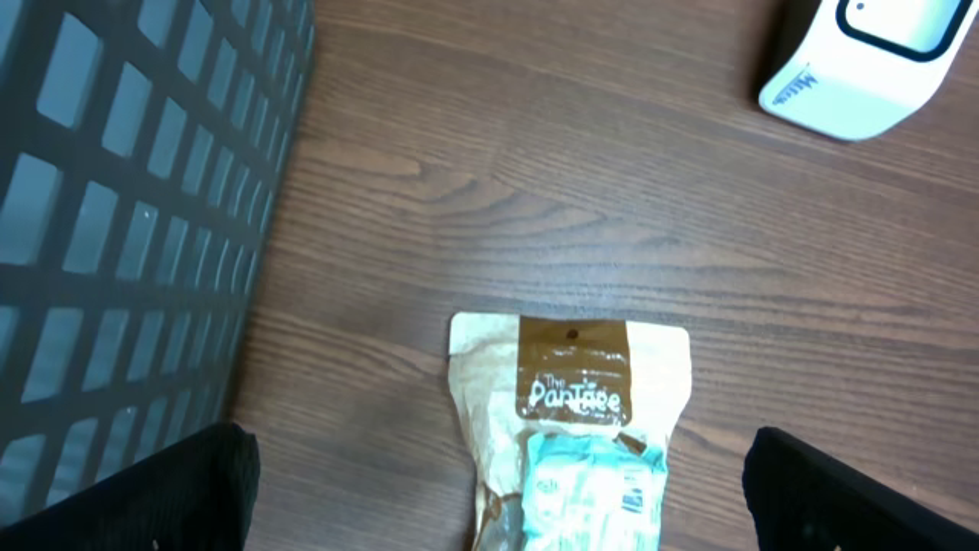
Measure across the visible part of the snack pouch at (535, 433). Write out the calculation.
Real size ≈ 12.5 cm
Opposite edges: (461, 431), (668, 439)
Size in the image = √((668 - 461)² + (439 - 431)²) = 207 px
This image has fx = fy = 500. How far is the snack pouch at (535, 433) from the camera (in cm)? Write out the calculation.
Distance from the camera = focal length × real size / size in the image = 500 × 12.5 / 207 = 30.2 cm
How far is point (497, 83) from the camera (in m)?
0.353
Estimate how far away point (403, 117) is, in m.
0.346
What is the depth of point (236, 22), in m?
0.201
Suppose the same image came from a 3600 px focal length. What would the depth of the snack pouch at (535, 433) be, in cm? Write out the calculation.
Distance from the camera = focal length × real size / size in the image = 3600 × 12.5 / 207 = 217.4 cm
